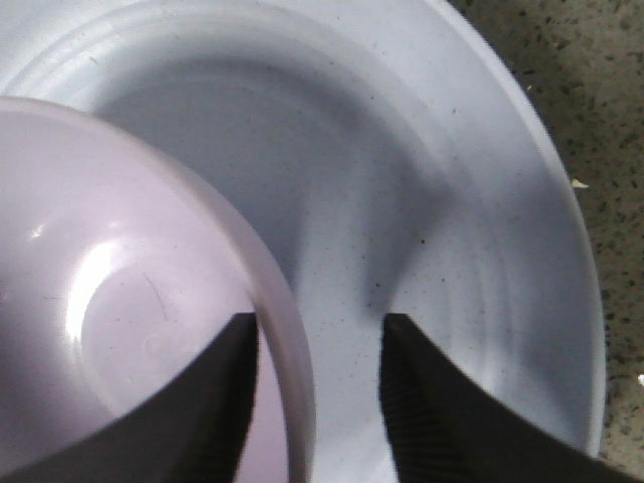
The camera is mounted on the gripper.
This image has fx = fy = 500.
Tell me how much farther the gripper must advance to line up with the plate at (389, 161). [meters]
0.032 m

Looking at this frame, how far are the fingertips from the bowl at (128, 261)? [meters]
0.073 m

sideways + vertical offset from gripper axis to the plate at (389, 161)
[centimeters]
right 1.8 cm, up 3.8 cm

